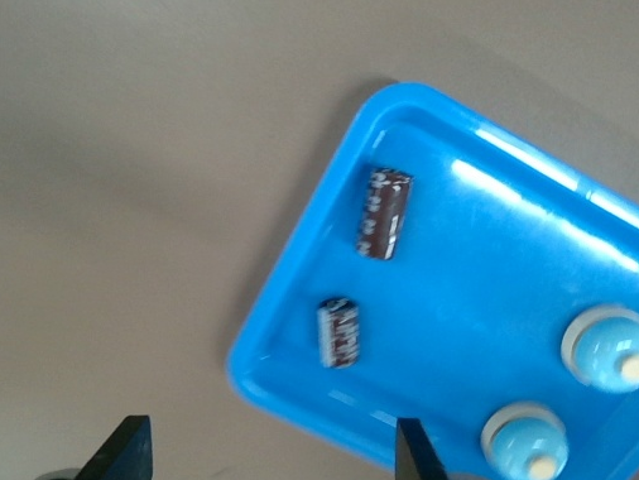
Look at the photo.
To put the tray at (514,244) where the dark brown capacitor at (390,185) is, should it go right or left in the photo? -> Left.
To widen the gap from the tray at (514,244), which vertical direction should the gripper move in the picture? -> Down.
